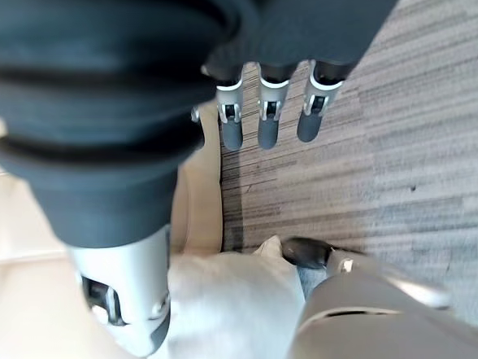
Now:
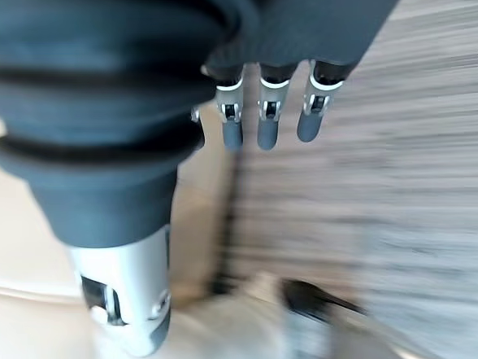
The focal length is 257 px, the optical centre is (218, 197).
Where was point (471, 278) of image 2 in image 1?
[466, 206]
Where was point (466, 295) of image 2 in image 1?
[463, 223]
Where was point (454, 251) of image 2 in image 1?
[446, 184]
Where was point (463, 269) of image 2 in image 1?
[458, 199]
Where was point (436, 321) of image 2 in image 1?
[435, 251]
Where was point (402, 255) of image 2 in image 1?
[397, 195]
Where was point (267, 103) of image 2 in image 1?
on the gripper
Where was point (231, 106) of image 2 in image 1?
on the gripper
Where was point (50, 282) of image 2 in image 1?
hidden
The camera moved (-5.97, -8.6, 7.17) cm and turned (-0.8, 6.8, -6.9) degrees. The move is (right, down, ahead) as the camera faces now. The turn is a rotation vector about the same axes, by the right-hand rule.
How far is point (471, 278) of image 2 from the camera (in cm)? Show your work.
Same point in image 1: (466, 206)
Lens distortion: small
Corrected for the turn = (466, 206) rotated by (0.8, -6.8, 6.9) degrees = (410, 227)
Shift in x = 410 − 471 = -61 px
Pixels from centre = 410 − 218 = 192 px
Depth = (focal length × move right − pixels from centre × move ahead) ÷ shift = (257 × (-5.97) − 192 × 7.17) ÷ (-61) = (-1534.29 − 1376.64) ÷ (-61) = -2910.93 ÷ (-61) = 47.7 cm
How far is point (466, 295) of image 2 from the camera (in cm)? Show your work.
Same point in image 1: (463, 223)
Lens distortion: small
Corrected for the turn = (463, 223) rotated by (0.8, -6.8, 6.9) degrees = (406, 242)
Shift in x = 406 − 466 = -60 px
Pixels from centre = 406 − 218 = 188 px
Depth = (focal length × move right − pixels from centre × move ahead) ÷ shift = (257 × (-5.97) − 188 × 7.17) ÷ (-60) = (-1534.29 − 1347.96) ÷ (-60) = -2882.25 ÷ (-60) = 48.0 cm
